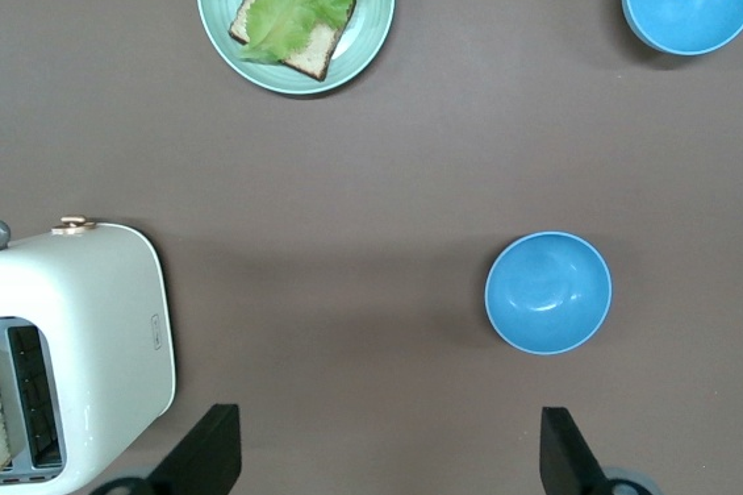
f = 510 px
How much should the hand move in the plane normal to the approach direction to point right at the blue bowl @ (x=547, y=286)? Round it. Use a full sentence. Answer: The sideways and vertical offset from the gripper's axis to the blue bowl @ (x=547, y=286) is 15 centimetres to the right and 4 centimetres down.
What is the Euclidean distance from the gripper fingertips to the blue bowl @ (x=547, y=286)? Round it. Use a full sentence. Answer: The blue bowl @ (x=547, y=286) is located 44 centimetres from the end effector's fingertips.
